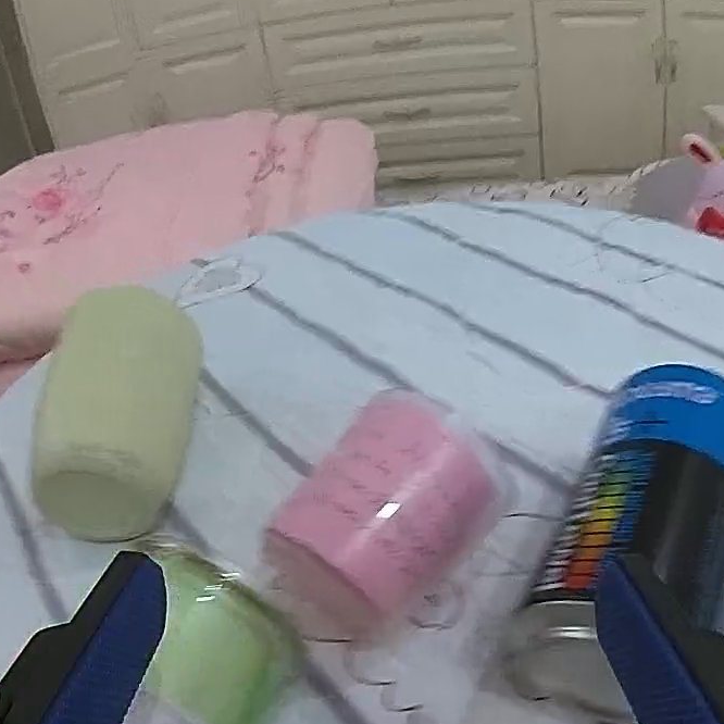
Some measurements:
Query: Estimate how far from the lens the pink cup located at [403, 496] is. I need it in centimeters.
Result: 21 cm
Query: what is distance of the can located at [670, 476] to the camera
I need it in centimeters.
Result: 19 cm
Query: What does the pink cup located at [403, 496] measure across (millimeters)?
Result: 78 mm
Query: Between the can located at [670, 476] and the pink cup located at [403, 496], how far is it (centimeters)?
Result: 8 cm
